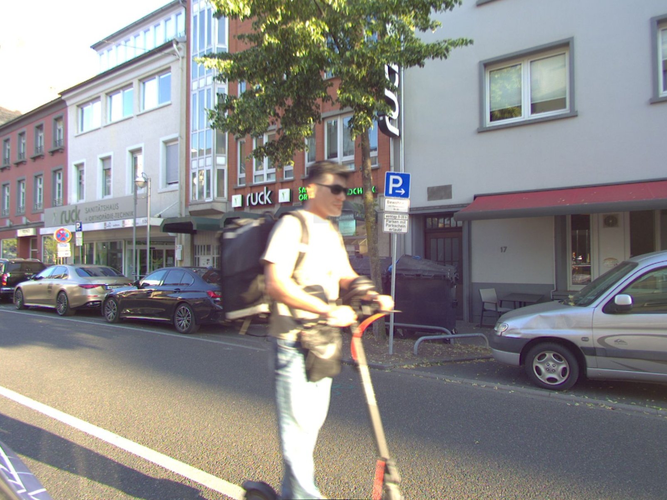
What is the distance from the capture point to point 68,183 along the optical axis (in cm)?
2138

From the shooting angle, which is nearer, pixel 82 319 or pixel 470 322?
pixel 470 322

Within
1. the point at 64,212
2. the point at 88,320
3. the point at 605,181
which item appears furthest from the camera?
the point at 64,212

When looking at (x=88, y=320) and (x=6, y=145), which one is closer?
(x=88, y=320)

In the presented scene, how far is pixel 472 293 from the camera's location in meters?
10.0

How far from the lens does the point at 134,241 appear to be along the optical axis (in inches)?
725

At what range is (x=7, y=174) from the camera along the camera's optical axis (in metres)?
25.9

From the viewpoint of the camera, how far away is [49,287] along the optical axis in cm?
1242

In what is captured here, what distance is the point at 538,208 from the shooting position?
7.53m

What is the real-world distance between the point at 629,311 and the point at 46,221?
904 inches

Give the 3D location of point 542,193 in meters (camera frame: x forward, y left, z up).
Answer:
(8.90, -4.49, 1.19)

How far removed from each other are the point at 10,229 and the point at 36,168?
4544mm

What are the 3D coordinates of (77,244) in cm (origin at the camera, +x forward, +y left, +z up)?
(2062, 1265, 25)

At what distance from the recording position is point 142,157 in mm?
17820

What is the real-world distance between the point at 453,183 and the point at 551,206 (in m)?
3.18

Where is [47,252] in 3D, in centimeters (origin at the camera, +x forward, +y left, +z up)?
(2328, 1598, -15)

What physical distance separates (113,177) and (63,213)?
275 cm

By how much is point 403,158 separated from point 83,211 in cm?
1455

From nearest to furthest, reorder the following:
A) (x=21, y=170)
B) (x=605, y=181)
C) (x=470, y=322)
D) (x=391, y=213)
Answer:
(x=391, y=213) < (x=605, y=181) < (x=470, y=322) < (x=21, y=170)

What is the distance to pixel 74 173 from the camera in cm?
2119

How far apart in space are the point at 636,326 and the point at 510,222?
5.34 meters

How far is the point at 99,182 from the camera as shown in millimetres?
19810

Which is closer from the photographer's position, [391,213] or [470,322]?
[391,213]
